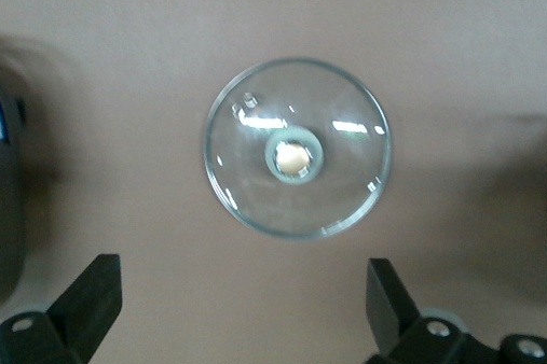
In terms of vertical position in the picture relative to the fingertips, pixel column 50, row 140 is further up.
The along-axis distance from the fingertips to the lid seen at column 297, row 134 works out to 34.2 cm.
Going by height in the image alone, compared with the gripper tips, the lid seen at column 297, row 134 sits higher.
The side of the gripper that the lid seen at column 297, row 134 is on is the right.
